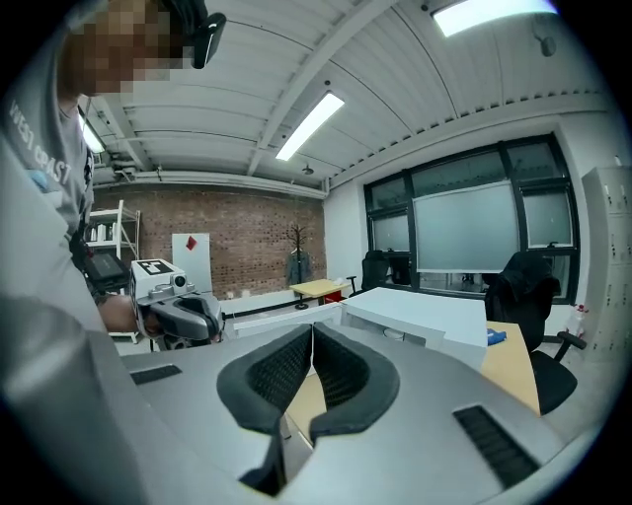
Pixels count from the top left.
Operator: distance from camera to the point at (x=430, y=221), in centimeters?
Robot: 215
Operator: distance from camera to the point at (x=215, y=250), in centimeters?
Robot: 247
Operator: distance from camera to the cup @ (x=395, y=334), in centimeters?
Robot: 45
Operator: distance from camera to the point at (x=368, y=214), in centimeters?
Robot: 311
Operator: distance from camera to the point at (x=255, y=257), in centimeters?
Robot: 289
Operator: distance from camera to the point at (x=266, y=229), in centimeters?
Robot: 303
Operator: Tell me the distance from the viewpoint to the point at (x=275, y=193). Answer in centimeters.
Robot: 315
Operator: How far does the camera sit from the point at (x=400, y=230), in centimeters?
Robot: 262
